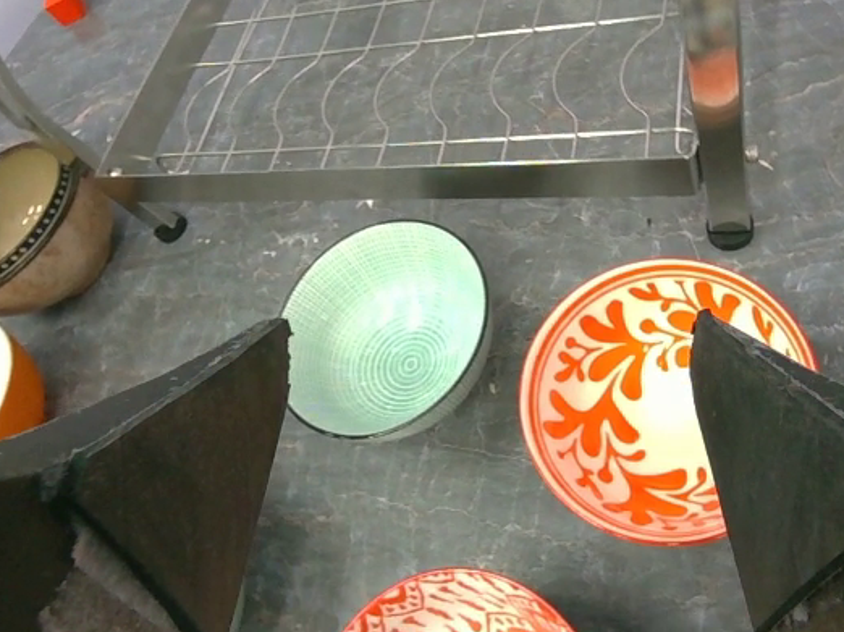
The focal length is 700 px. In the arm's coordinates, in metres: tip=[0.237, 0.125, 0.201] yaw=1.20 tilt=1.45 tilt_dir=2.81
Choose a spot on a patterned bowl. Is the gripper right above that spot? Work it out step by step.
Patterned bowl: pixel (607, 401)
Going straight down, the gripper lands at: (622, 499)
Gap right in the picture: about -0.004 m
Gap up in the picture: about 0.046 m
Picture right, in the arm's axes = (cos(yaw), sin(yaw)) = (cos(1.20), sin(1.20)) = (0.362, 0.932)
Picture up, in the arm's axes = (-sin(yaw), cos(yaw)) = (-0.932, 0.362)
Move = gap right * picture right + gap up * picture up = -0.004 * (0.362, 0.932) + 0.046 * (-0.932, 0.362) = (-0.044, 0.013) m
Goal = tip + move = (0.237, 0.125) + (-0.044, 0.013) = (0.193, 0.138) m
Distance to move = sqrt((-0.044)^2 + 0.013^2) = 0.046 m
Lined up (within 0.02 m)? 0.046 >= 0.02, so no
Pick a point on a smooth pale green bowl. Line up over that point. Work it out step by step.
Smooth pale green bowl: pixel (387, 304)
Going straight down, the gripper lands at: (622, 499)
Gap right in the picture: about -0.116 m
Gap up in the picture: about 0.111 m
Picture right, in the arm's axes = (cos(yaw), sin(yaw)) = (cos(1.20), sin(1.20)) = (0.362, 0.932)
Picture up, in the arm's axes = (-sin(yaw), cos(yaw)) = (-0.932, 0.362)
Move = gap right * picture right + gap up * picture up = -0.116 * (0.362, 0.932) + 0.111 * (-0.932, 0.362) = (-0.145, -0.068) m
Goal = tip + move = (0.237, 0.125) + (-0.145, -0.068) = (0.092, 0.057) m
Distance to move = sqrt((-0.145)^2 + (-0.068)^2) = 0.160 m
Lined up already (within 0.02 m)? 0.160 >= 0.02, so no
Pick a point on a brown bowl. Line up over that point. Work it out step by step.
Brown bowl: pixel (16, 240)
Going straight down, the gripper lands at: (622, 499)
Gap right in the picture: about -0.358 m
Gap up in the picture: about 0.176 m
Picture right, in the arm's axes = (cos(yaw), sin(yaw)) = (cos(1.20), sin(1.20)) = (0.362, 0.932)
Picture up, in the arm's axes = (-sin(yaw), cos(yaw)) = (-0.932, 0.362)
Move = gap right * picture right + gap up * picture up = -0.358 * (0.362, 0.932) + 0.176 * (-0.932, 0.362) = (-0.294, -0.270) m
Goal = tip + move = (0.237, 0.125) + (-0.294, -0.270) = (-0.057, -0.145) m
Distance to move = sqrt((-0.294)^2 + (-0.270)^2) = 0.399 m
Lined up already (within 0.02 m)? 0.399 >= 0.02, so no
